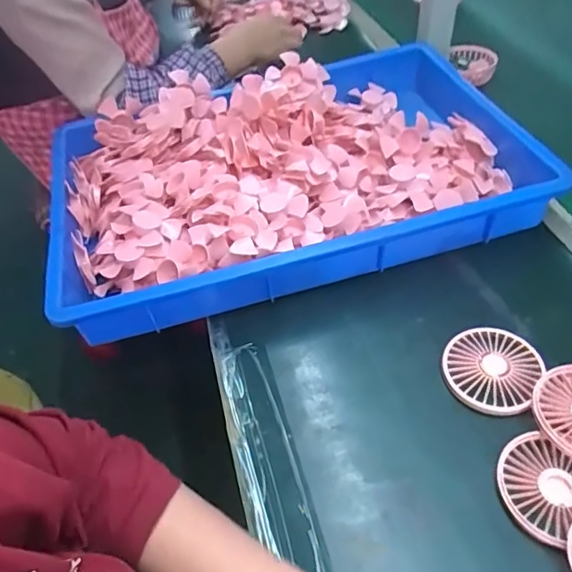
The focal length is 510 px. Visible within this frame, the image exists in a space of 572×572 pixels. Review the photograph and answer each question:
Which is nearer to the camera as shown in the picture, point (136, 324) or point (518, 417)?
point (518, 417)

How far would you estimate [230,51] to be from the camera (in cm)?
84.9

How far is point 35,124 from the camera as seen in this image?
35.59 inches

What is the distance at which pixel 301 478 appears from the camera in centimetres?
43.3

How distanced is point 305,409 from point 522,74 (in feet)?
2.587

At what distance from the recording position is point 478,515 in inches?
15.98

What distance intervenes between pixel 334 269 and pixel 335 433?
0.565 ft

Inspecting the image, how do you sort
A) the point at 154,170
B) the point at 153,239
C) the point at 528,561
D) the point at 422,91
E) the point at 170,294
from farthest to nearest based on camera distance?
the point at 422,91, the point at 154,170, the point at 153,239, the point at 170,294, the point at 528,561

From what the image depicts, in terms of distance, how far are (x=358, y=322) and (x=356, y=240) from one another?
0.086 meters

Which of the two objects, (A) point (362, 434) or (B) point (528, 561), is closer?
(B) point (528, 561)

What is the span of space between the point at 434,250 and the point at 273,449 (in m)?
0.284

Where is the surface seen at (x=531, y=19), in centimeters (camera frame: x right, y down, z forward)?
(46.7, -50.7, 98.6)

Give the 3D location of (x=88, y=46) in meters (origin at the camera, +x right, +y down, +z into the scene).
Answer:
(-0.294, -0.356, 0.756)

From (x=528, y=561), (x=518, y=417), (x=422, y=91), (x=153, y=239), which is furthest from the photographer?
(x=422, y=91)

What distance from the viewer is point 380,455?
0.441 m

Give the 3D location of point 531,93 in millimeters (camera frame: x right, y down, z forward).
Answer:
(441, -347, 932)

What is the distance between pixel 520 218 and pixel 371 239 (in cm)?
18.3

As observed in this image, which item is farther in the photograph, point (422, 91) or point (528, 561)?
point (422, 91)

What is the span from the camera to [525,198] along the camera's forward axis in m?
0.543

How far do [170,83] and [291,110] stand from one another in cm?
19.9

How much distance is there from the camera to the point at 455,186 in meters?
0.591

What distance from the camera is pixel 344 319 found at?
53.8 centimetres

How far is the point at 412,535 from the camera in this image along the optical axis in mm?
402
